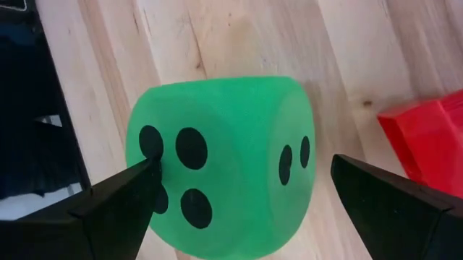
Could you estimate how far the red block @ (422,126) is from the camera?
roughly 9.9 cm
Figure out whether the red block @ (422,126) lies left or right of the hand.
right
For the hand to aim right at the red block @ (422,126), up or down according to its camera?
up
